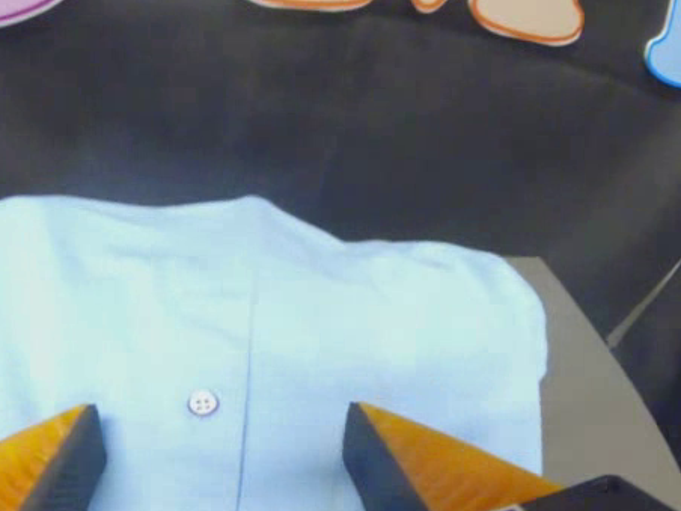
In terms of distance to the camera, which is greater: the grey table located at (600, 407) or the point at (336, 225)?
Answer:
I think the point at (336, 225).
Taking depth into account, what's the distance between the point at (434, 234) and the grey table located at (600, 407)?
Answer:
Looks like 0.336 metres.
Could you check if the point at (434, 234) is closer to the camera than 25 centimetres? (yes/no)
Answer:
no
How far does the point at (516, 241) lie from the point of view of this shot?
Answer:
Its depth is about 0.554 metres.
